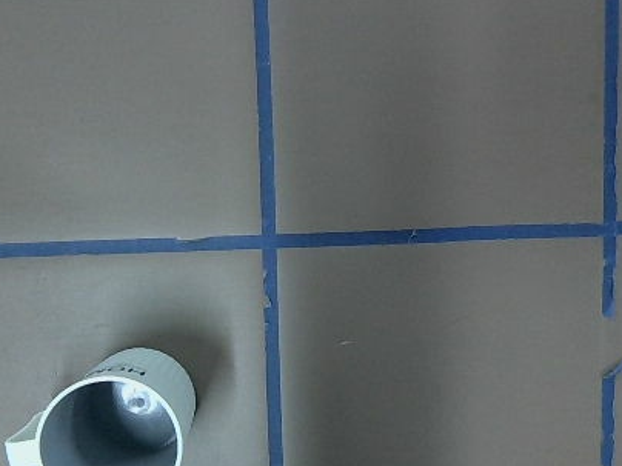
(1) how far between the surface at [23, 268] and the surface at [559, 209]
Use millimeters.
Solution: The surface at [23, 268] and the surface at [559, 209] are 374 mm apart.
(2) Please tell me the depth of the surface at [23, 268] as seen from the camera. Use millimeters.
Solution: The image puts the surface at [23, 268] at a depth of 488 mm.
(3) how far between the surface at [214, 205] and the surface at [76, 248]
Use millimeters.
Solution: The estimated distance from the surface at [76, 248] to the surface at [214, 205] is 100 mm.
(4) Distance of the surface at [559, 209] from the lens? Use millimeters.
Solution: The surface at [559, 209] appears at a camera distance of 504 mm.
(5) What is the depth value of the surface at [462, 231]? Use millimeters.
Solution: Measured from the camera, the surface at [462, 231] is 502 mm away.
(6) How much distance separates the camera from the surface at [471, 416]? Use millimeters.
Solution: The depth at the surface at [471, 416] is 507 mm.
(7) Depth estimate for the surface at [304, 82], please. Use millimeters.
Solution: From the viewpoint of this photo, the surface at [304, 82] is 492 mm away.
